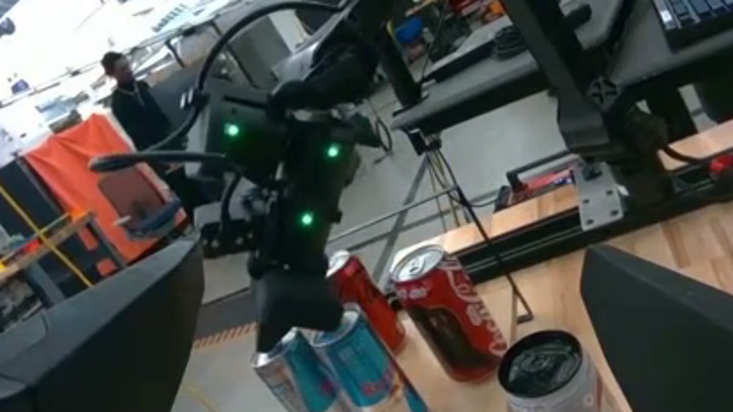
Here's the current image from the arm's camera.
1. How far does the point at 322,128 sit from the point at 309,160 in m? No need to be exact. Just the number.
0.03
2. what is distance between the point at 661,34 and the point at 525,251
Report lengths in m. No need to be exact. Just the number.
0.52
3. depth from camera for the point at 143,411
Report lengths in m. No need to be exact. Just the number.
0.08
